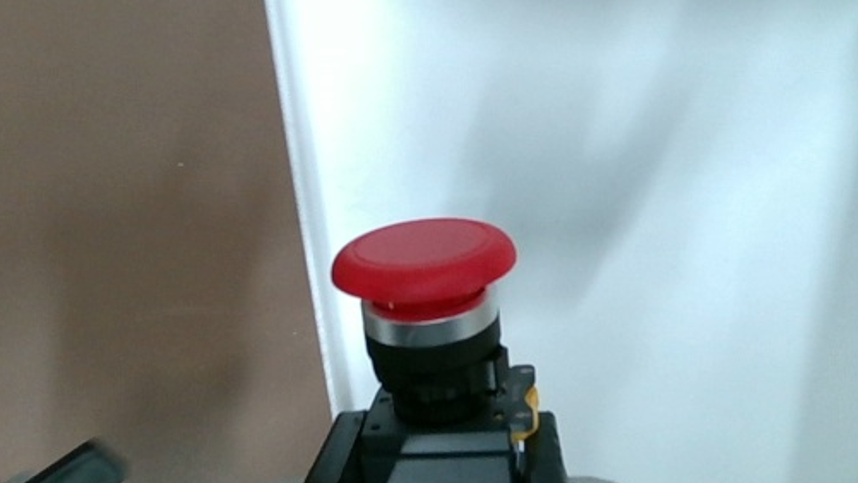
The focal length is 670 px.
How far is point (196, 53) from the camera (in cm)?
33.3
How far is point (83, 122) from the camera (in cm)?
34.4
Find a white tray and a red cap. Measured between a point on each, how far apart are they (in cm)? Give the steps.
White tray: pixel (715, 57), depth ≈ 27.6 cm
Red cap: pixel (422, 269), depth ≈ 14.0 cm
Difference across the image ≈ 13.2 cm
Depth difference = 27.6 − 14.0 = 13.6 cm
Distance = √(difference across the image² + depth difference²) = √(13.2² + 13.6²) = 19.0 cm
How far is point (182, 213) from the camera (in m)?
0.36
